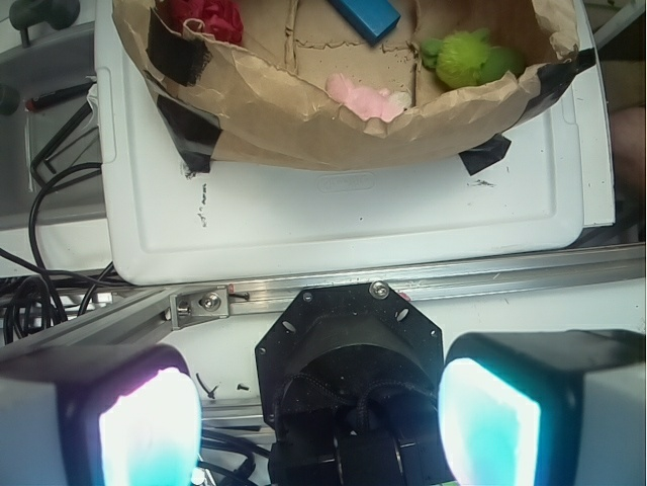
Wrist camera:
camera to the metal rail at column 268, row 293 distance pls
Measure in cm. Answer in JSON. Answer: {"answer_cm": 26.5}
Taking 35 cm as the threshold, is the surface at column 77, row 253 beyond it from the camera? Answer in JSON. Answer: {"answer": false}
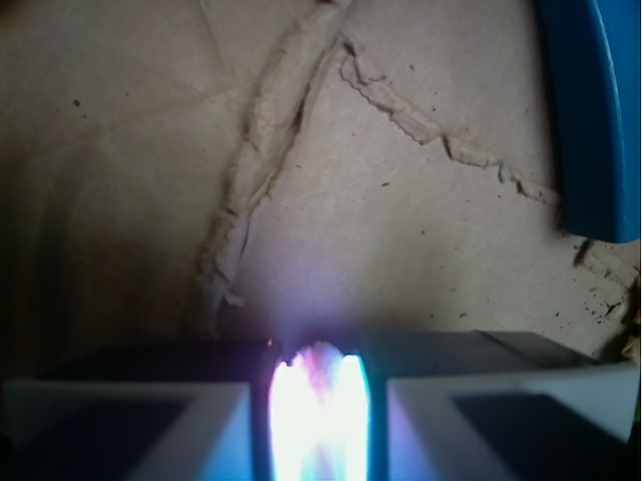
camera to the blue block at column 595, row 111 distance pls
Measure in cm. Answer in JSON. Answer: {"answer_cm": 5.2}
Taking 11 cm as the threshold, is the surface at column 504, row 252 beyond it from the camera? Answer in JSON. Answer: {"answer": false}
